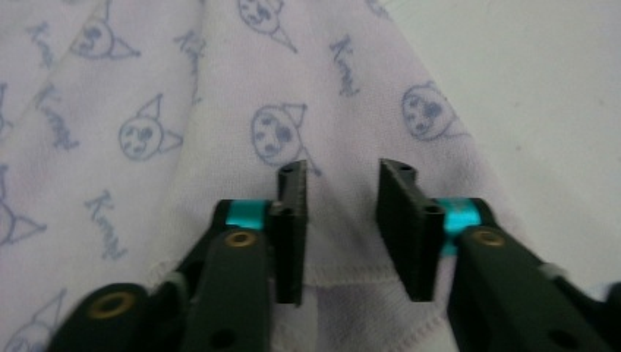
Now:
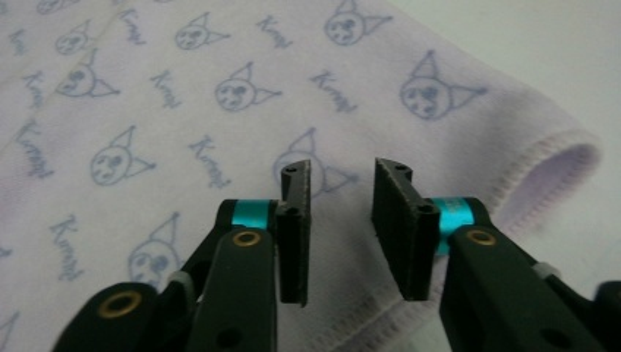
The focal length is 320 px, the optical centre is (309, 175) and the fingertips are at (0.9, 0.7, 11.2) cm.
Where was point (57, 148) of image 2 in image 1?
[81, 117]
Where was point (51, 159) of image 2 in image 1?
[76, 128]
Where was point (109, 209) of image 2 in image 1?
[145, 186]
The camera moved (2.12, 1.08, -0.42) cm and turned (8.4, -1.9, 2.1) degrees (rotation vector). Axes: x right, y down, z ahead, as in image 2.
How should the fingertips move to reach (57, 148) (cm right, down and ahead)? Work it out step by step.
Match in image 1: (81, 117)
Lens distortion: small
Without the rotation = (81, 117) rotated by (-8.4, 1.9, -2.1) degrees = (99, 173)
Parallax in x = 99 − 57 = 42 px
Pixels from centre = 99 − 309 = -210 px
Depth = (focal length × move right − pixels from centre × move ahead) ÷ parallax = (320 × 2.12 − (-210) × (-0.42)) ÷ 42 = (678.4 − 88.2) ÷ 42 = 590.2 ÷ 42 = 14.1 cm
Right of the camera ≈ -11.3 cm
Down from the camera ≈ -1.2 cm
From the fingertips = (right, down, depth) − fingertips = (-11.3, -1.2, 14.1) − (0.9, 0.7, 11.2) = (-12.2, -1.9, 2.9) cm
Between the fingers? no
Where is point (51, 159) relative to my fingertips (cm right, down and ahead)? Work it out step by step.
Match in image 1: (76, 128)
Lens distortion: small
Without the rotation = (76, 128) rotated by (-8.4, 1.9, -2.1) degrees = (93, 184)
Parallax in x = 93 − 51 = 42 px
Pixels from centre = 93 − 309 = -216 px
Depth = (focal length × move right − pixels from centre × move ahead) ÷ parallax = (320 × 2.12 − (-216) × (-0.42)) ÷ 42 = (678.4 − 90.72) ÷ 42 = 587.68 ÷ 42 = 14.0 cm
Right of the camera = (x − centre x) × depth ÷ focal length = (51 − 309) × 14.0 ÷ 320 = -11.3 cm
Down from the camera = (y − centre y) × depth ÷ focal length = (159 − 175) × 14.0 ÷ 320 = -0.7 cm
From the fingertips = (right, down, depth) − fingertips = (-11.3, -0.7, 14.0) − (0.9, 0.7, 11.2) = (-12.2, -1.4, 2.8) cm
Between the fingers? no
